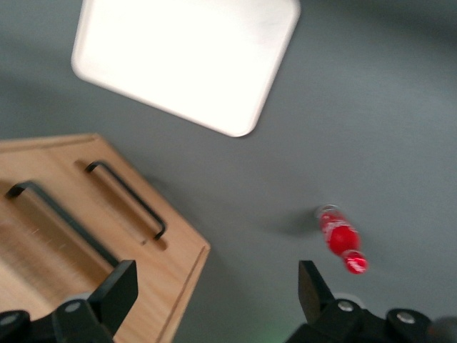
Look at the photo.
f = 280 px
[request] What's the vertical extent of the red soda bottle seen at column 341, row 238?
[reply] 7.5 in
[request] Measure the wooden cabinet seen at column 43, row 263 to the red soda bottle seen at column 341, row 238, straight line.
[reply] 15.9 in
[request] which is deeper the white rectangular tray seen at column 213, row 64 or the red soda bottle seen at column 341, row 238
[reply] The white rectangular tray
